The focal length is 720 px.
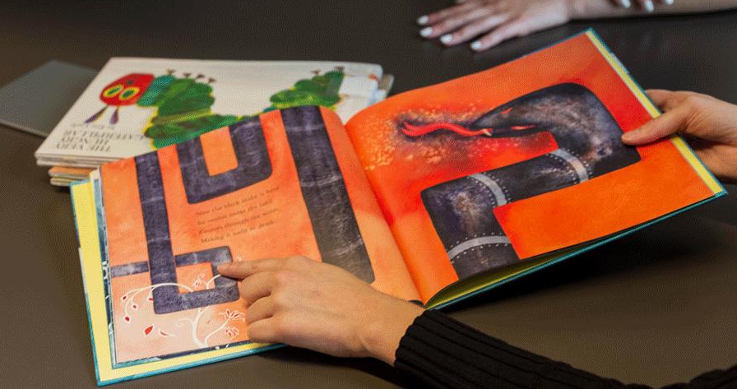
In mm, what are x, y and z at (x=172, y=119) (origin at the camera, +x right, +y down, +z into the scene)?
(-242, -92, 890)

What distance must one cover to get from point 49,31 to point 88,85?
0.78 feet

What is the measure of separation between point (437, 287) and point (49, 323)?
1.19 feet

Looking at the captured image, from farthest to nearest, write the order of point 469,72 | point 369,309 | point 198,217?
point 469,72 → point 198,217 → point 369,309

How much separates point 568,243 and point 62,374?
46cm

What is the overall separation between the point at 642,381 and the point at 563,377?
0.27 ft

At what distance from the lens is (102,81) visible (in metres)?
0.98

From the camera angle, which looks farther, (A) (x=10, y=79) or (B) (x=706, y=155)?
(A) (x=10, y=79)

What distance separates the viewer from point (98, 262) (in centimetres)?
70

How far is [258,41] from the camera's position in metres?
1.11

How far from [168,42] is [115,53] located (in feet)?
0.26

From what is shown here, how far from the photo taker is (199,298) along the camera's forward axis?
664 mm

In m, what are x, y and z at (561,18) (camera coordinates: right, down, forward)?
(0.30, -0.27, 1.12)

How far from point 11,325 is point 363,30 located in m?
0.68

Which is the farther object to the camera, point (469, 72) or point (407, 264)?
point (469, 72)

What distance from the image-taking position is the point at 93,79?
103 centimetres

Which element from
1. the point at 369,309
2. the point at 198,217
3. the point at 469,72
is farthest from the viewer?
the point at 469,72

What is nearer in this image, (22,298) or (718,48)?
(22,298)

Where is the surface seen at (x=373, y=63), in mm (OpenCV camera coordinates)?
(8, -191, 1048)

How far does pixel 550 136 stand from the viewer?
29.2 inches

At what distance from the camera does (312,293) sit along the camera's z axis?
0.63 metres

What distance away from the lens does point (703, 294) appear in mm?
663

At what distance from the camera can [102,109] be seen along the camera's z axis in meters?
0.91
